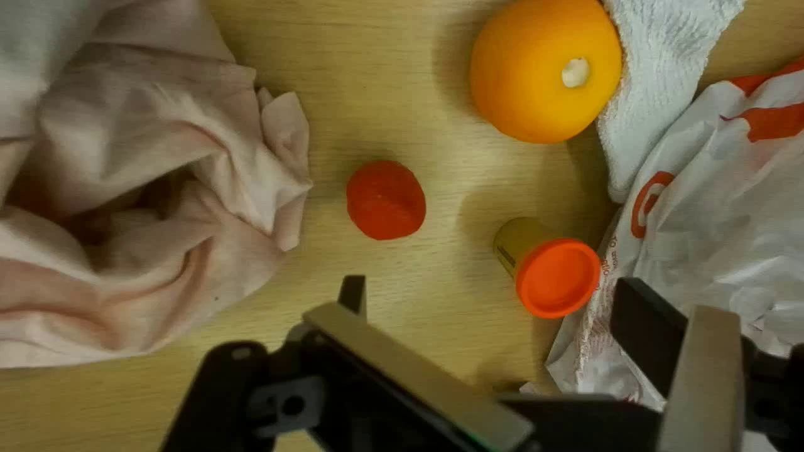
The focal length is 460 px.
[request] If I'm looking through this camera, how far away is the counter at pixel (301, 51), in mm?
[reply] about 239 mm
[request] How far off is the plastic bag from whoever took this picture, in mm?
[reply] about 285 mm
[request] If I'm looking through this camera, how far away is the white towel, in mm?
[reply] about 245 mm
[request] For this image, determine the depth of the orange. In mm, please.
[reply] about 208 mm
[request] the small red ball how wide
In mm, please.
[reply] about 42 mm
